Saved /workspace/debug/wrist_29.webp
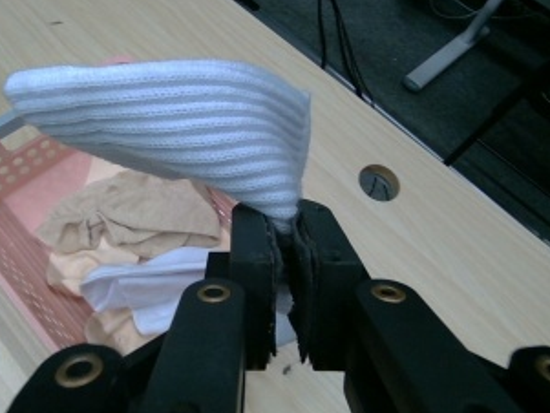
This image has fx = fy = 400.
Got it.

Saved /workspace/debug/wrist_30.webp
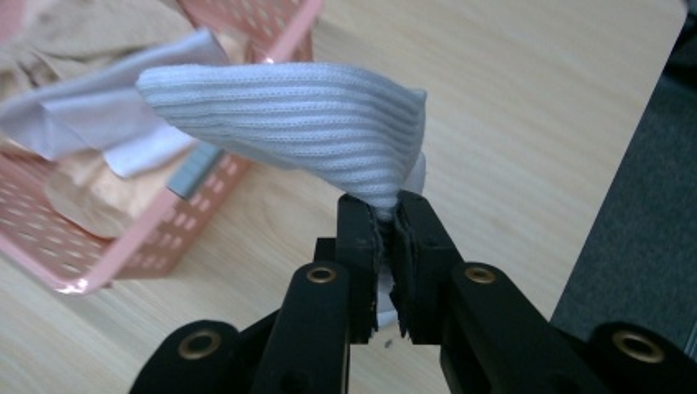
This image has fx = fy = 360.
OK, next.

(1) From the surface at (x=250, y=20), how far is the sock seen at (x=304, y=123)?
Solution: About 0.229 meters.
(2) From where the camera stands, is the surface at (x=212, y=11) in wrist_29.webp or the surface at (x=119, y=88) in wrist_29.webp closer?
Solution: The surface at (x=119, y=88) in wrist_29.webp.
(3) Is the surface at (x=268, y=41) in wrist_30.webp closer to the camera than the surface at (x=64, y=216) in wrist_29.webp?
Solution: Yes.
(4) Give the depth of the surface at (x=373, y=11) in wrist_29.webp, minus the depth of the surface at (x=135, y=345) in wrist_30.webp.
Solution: 1.419 meters.
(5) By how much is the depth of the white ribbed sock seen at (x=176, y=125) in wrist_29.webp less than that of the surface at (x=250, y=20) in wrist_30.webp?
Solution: 0.186 meters.
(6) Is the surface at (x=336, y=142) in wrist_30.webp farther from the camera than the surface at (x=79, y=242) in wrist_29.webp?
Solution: No.
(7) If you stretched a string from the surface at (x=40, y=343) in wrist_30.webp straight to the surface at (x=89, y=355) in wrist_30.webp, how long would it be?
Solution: About 0.034 meters.
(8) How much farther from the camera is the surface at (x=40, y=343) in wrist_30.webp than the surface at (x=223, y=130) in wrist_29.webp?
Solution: 0.144 meters.
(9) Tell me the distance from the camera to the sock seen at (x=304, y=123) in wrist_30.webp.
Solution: About 0.087 meters.
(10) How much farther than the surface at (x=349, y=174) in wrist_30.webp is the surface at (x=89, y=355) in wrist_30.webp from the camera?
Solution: About 0.137 meters.
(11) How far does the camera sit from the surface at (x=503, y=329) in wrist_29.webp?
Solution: About 0.420 meters.
